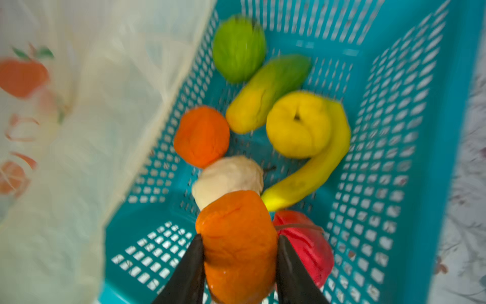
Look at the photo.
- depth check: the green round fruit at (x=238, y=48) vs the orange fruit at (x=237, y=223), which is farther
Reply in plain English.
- Of the green round fruit at (x=238, y=48) and the orange fruit at (x=237, y=223), the more remote from the camera is the green round fruit.
